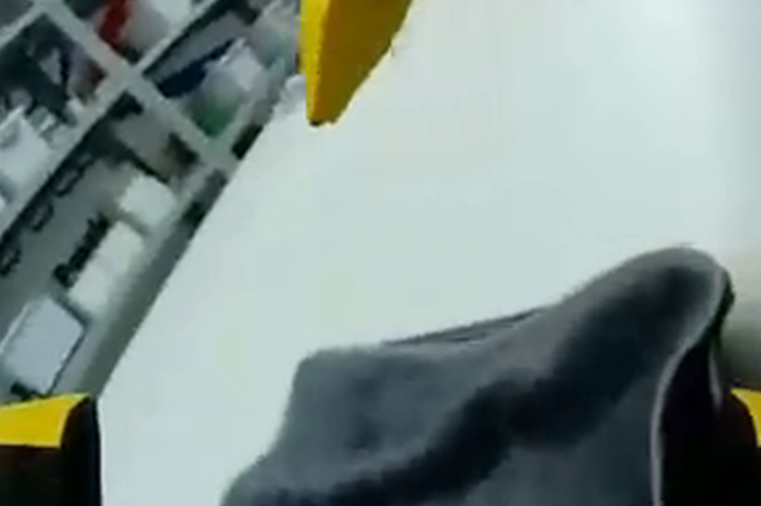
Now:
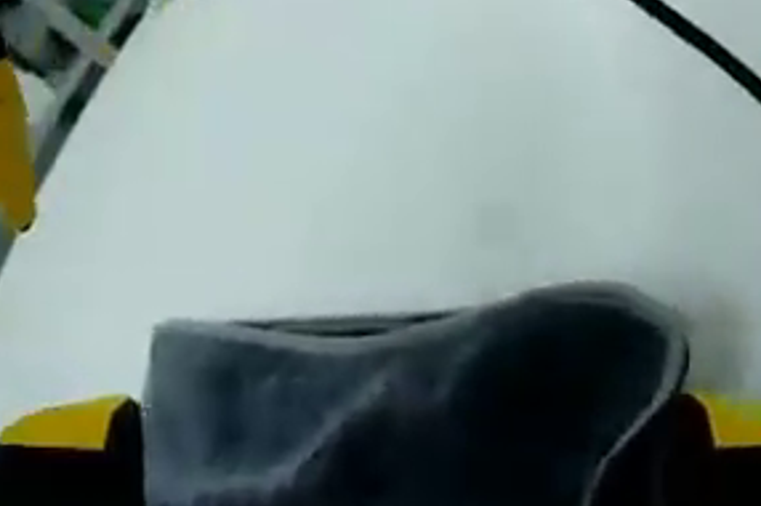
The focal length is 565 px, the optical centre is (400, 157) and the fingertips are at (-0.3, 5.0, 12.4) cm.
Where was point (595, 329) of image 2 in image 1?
[669, 282]
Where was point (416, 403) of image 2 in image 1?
[529, 369]
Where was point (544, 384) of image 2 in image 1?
[630, 334]
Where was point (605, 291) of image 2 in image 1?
[676, 254]
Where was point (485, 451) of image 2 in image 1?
[586, 397]
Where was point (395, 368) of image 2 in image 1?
[513, 349]
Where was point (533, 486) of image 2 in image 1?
[624, 421]
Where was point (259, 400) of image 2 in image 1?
[399, 396]
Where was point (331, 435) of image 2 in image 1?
[460, 407]
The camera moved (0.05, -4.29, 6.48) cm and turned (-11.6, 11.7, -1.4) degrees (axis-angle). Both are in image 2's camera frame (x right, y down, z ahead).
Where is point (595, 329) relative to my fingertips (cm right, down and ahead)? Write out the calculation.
Same point in image 1: (669, 282)
Lens distortion: large, but it mostly cancels out here
Corrected for the turn = (669, 282) rotated by (11.6, -11.7, 1.4) degrees = (532, 165)
Shift in y = 165 − 329 = -164 px
Pixels from centre = 165 − 157 = 8 px
Depth = (focal length × move down − pixels from centre × move ahead) / shift = (565 × (-4.29) − 8 × 6.48) / (-164) = (-2423.85 − 51.84) / (-164) = -2475.69 / (-164) = 15.1 cm
Right of the camera ≈ 5.7 cm
Down from the camera ≈ 5.0 cm
From the fingertips = (right, down, depth) − fingertips = (5.7, 5.0, 15.1) − (-0.3, 5.0, 12.4) = (6.0, 0.0, 2.7) cm
If I closed now, would that point be between the fingertips? no
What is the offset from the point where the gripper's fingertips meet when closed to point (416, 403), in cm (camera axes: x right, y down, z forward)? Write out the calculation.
Same point in image 1: (529, 369)
Lens distortion: large, but it mostly cancels out here
Corrected for the turn = (529, 369) rotated by (11.6, -11.7, 1.4) degrees = (404, 244)
Shift in y = 244 − 403 = -159 px
Pixels from centre = 244 − 157 = 87 px
Depth = (focal length × move down − pixels from centre × move ahead) / shift = (565 × (-4.29) − 87 × 6.48) / (-159) = (-2423.85 − 563.76) / (-159) = -2987.61 / (-159) = 18.8 cm
Right of the camera ≈ 0.6 cm
Down from the camera ≈ 8.7 cm
From the fingertips = (right, down, depth) − fingertips = (0.6, 8.7, 18.8) − (-0.3, 5.0, 12.4) = (0.9, 3.7, 6.4) cm
If I closed now, would that point be between the fingertips? no
